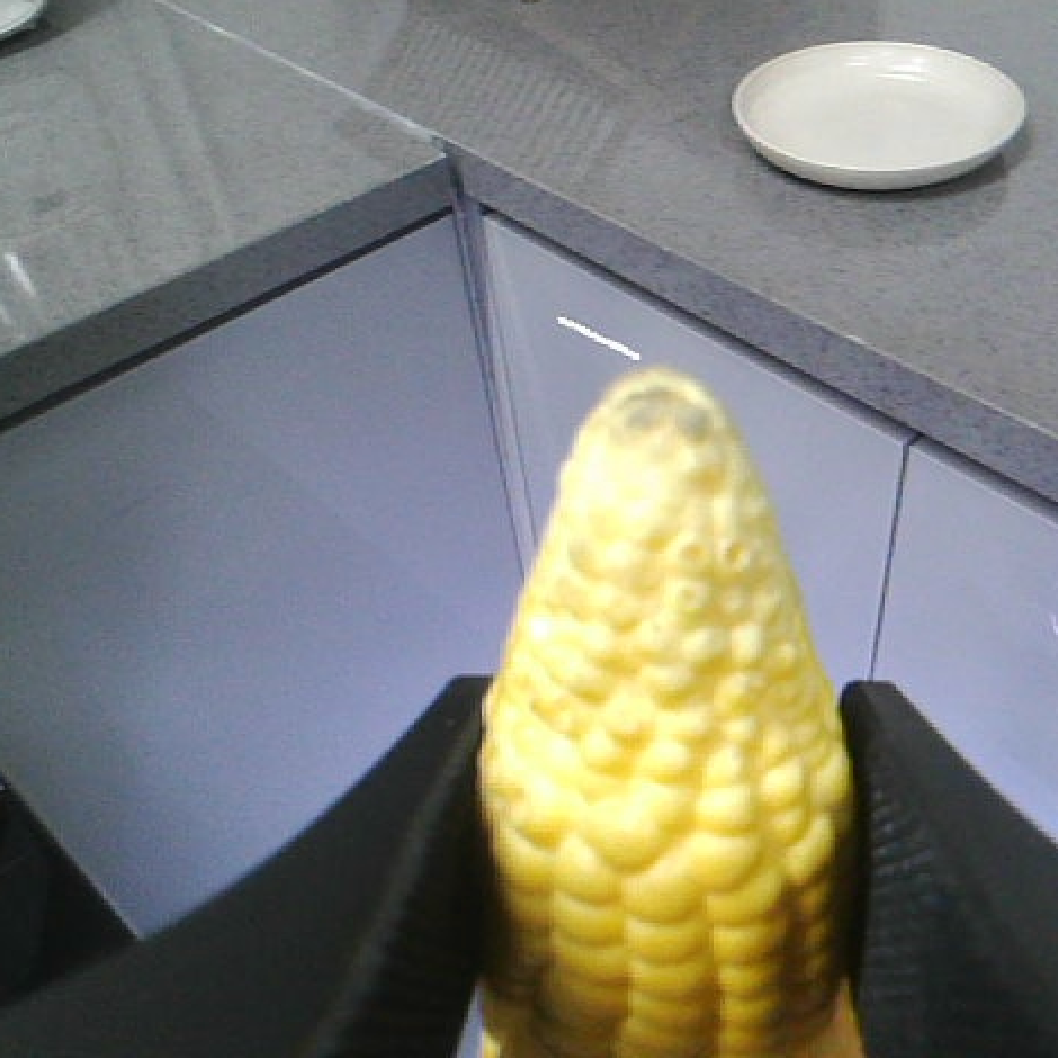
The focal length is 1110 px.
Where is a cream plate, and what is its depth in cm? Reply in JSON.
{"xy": [849, 113], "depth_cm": 82.2}
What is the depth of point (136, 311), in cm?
70.1
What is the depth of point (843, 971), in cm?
10.7
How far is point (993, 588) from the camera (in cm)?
66.6
